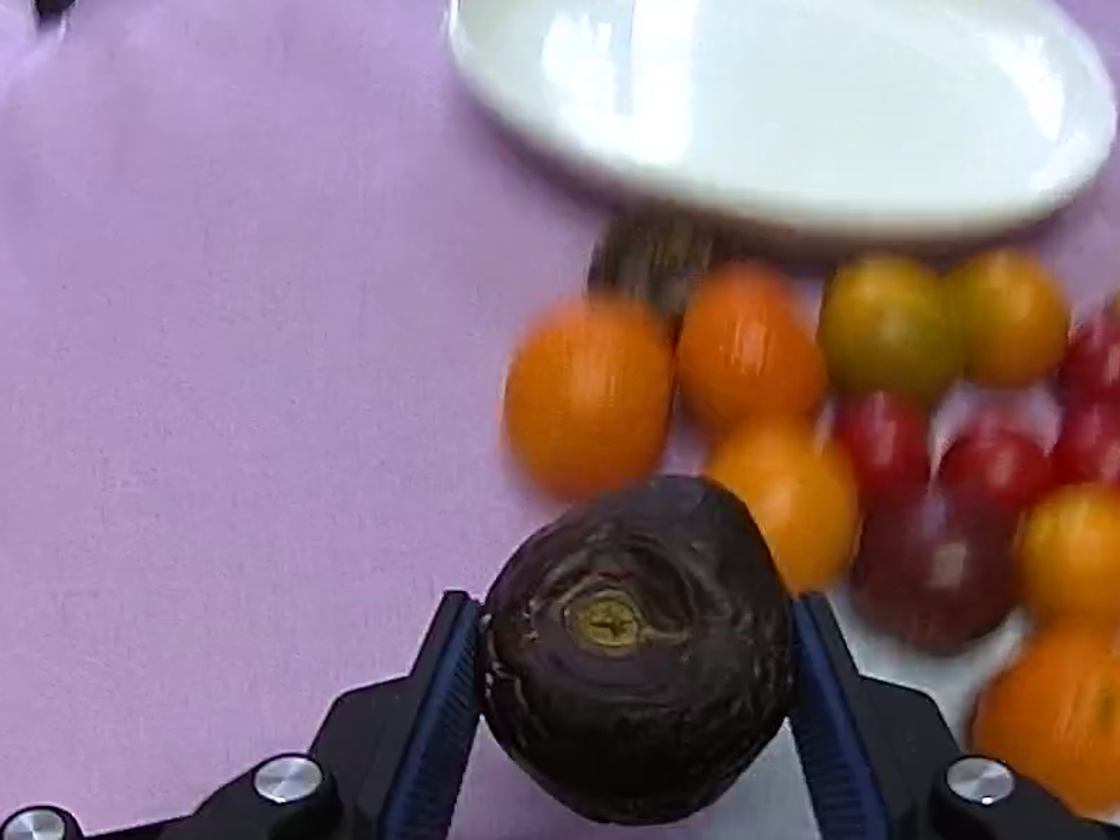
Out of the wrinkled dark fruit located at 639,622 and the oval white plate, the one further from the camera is the oval white plate.
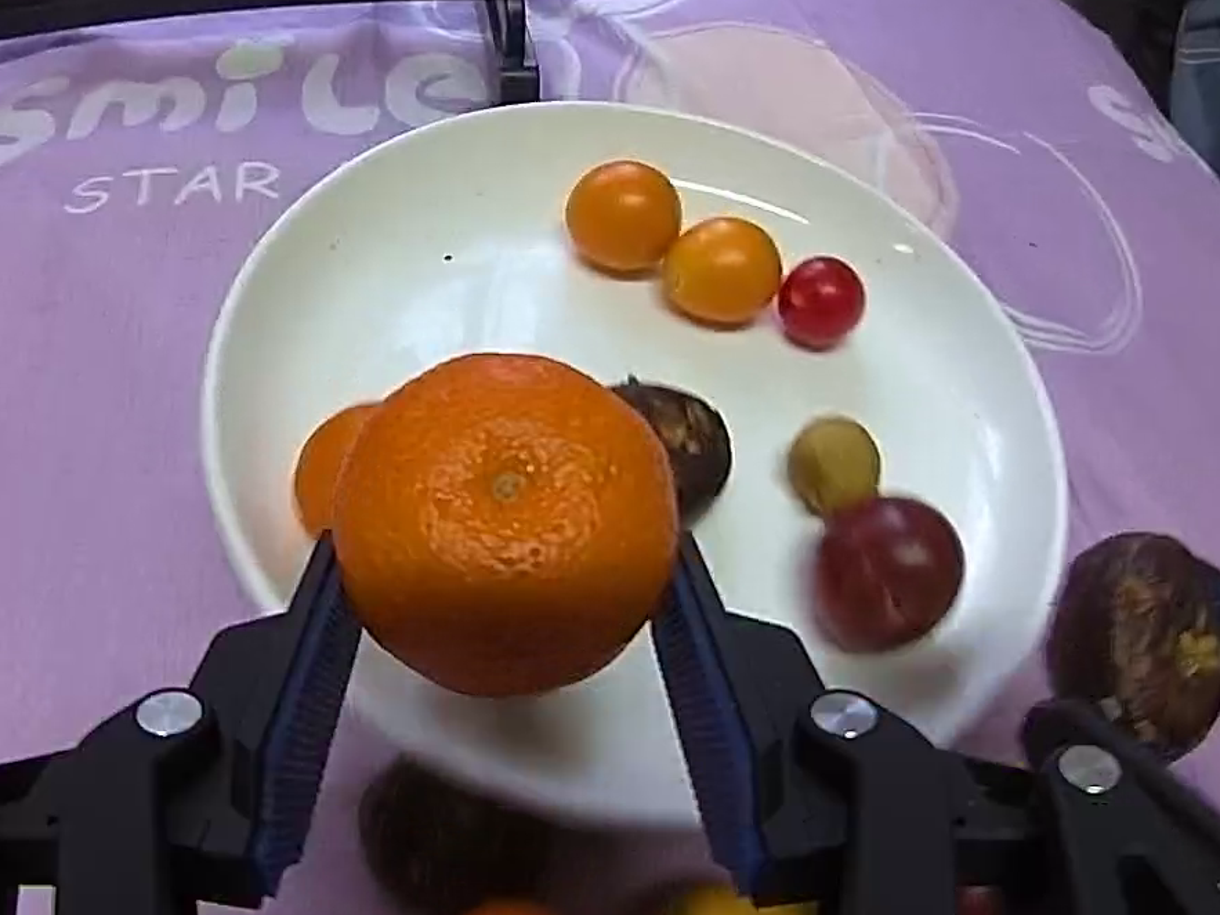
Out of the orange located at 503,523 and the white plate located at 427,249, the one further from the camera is the white plate.
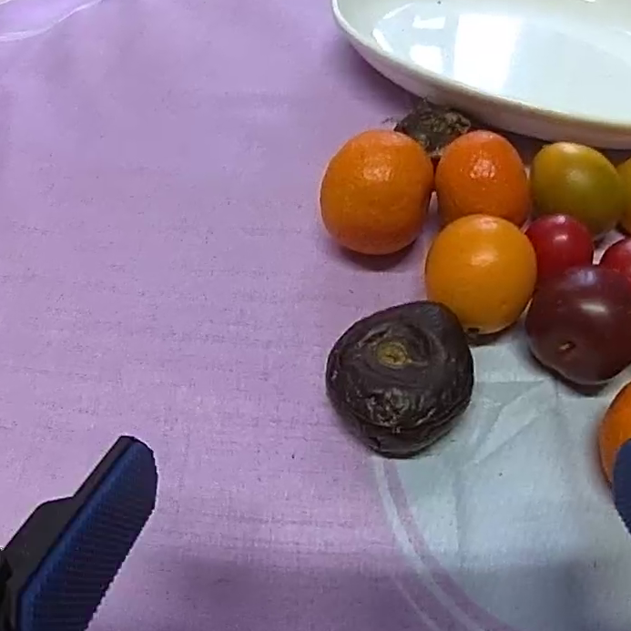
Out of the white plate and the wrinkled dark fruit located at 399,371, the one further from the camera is the white plate.
